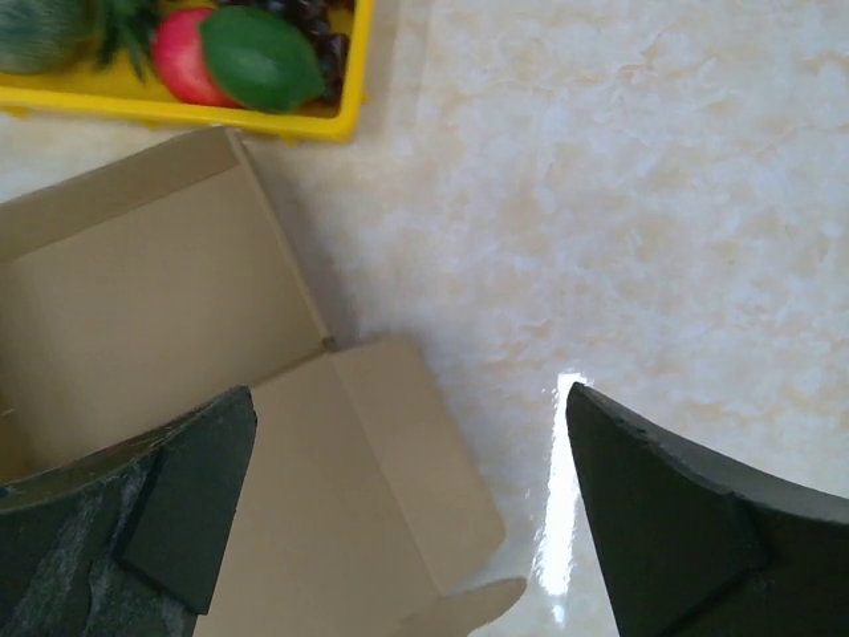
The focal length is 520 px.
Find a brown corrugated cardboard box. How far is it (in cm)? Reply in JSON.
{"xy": [154, 292], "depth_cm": 43.7}
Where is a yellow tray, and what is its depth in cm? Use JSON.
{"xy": [146, 106], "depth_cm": 39.4}
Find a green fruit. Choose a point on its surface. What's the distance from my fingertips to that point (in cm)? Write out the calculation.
Where the fingertips would meet: at (411, 393), depth ≈ 14.9 cm
Green fruit: at (260, 60), depth ≈ 34.4 cm
Forward = object depth - fingertip depth = 34.4 - 14.9 = 19.5 cm
Right of the fingertips ≈ -10.5 cm
Down from the fingertips ≈ -19.5 cm
Straight-line distance = √(forward² + right² + down²) = √(19.5² + (-10.5)² + (-19.5)²) = 29.5 cm
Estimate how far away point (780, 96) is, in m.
0.423
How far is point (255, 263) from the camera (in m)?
0.442
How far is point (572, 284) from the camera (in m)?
0.427
